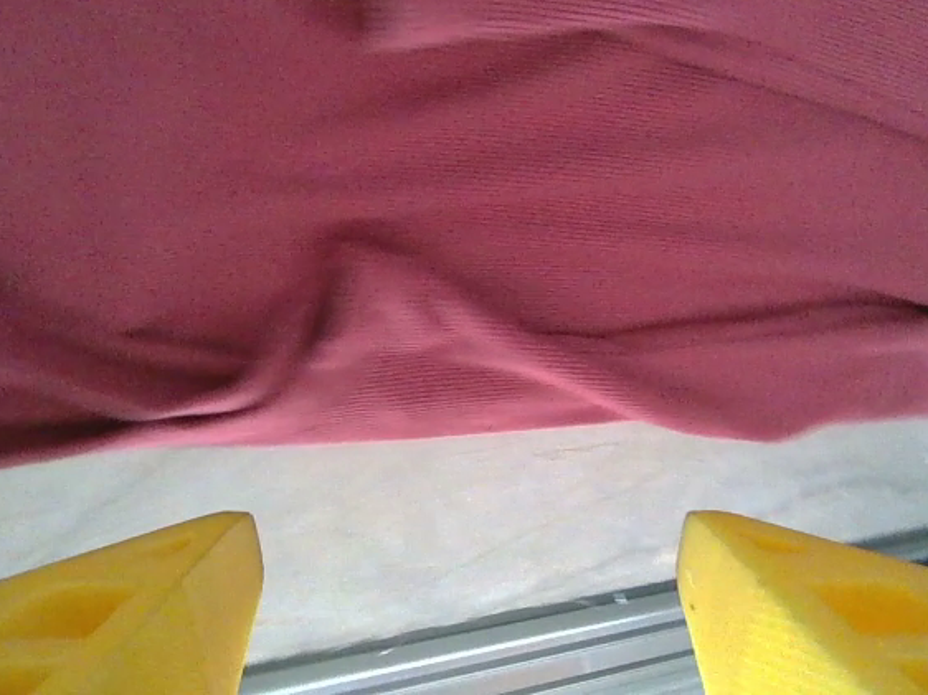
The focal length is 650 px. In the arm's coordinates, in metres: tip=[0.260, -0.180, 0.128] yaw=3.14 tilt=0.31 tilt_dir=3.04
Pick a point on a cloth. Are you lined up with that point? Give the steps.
Cloth: at (392, 170)
Spot straight below the gripper: (349, 251)
Gap right in the picture ~ 0.014 m
Gap up in the picture ~ 0.023 m
Picture right, in the arm's axes = (cos(yaw), sin(yaw)) = (cos(3.14), sin(3.14)) = (-1.000, 0.002)
Picture up, in the arm's axes = (-sin(yaw), cos(yaw)) = (-0.002, -1.000)
Move = gap right * picture right + gap up * picture up = 0.014 * (-1.000, 0.002) + 0.023 * (-0.002, -1.000) = (-0.014, -0.023) m
Target = tip + move = (0.260, -0.180) + (-0.014, -0.023) = (0.246, -0.203) m
Distance to move = sqrt((-0.014)**2 + (-0.023)**2) = 0.027 m
Lined up (within 0.02 m)? 0.027 >= 0.02, so no
